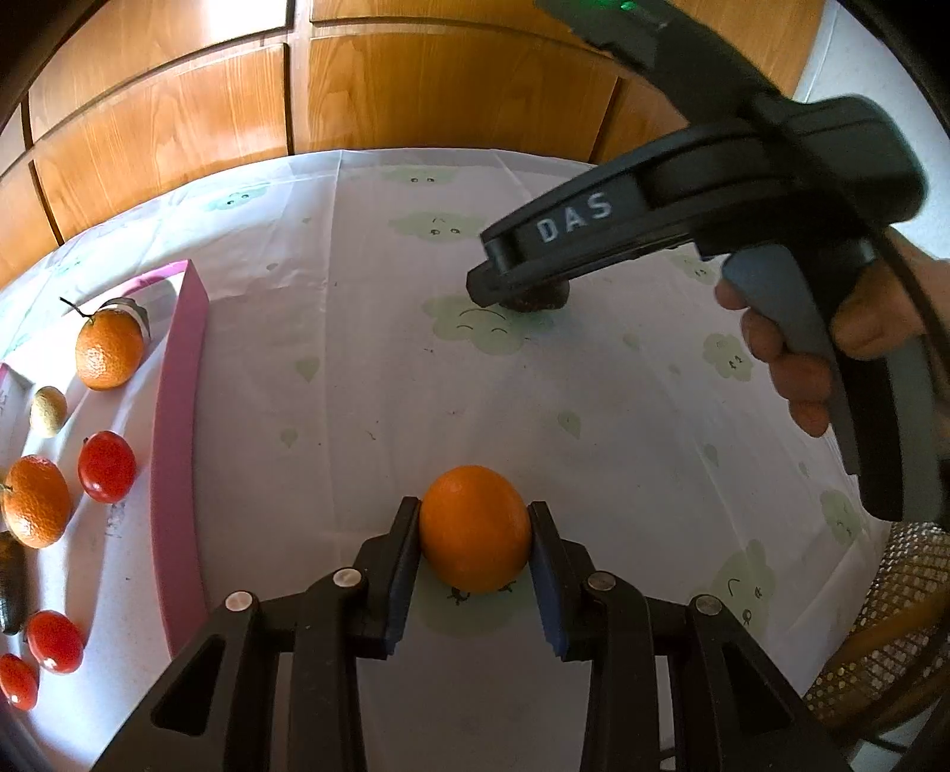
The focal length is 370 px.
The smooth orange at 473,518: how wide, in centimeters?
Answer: 3.3 centimeters
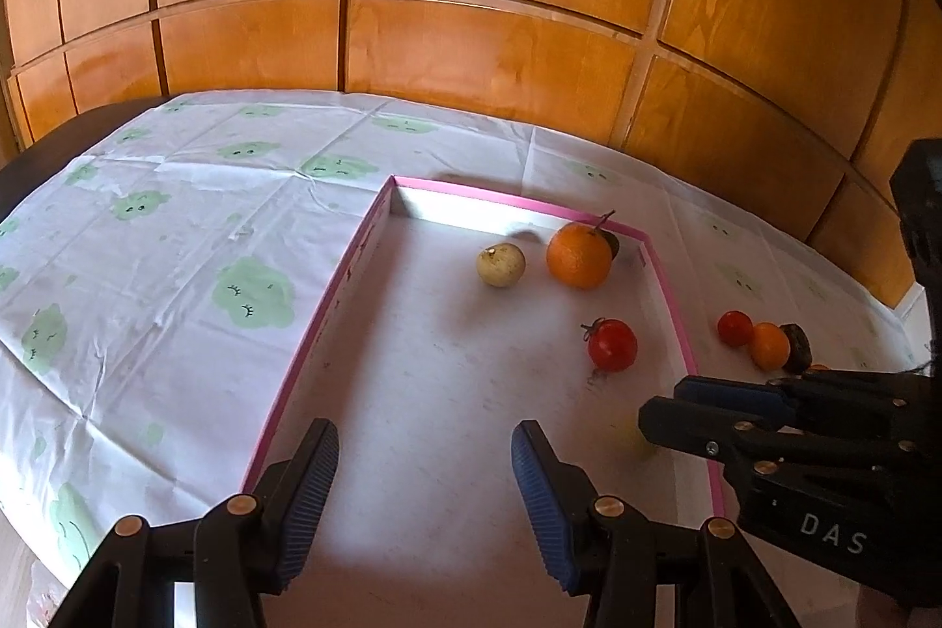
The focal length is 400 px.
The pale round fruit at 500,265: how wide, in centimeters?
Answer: 2.8 centimeters
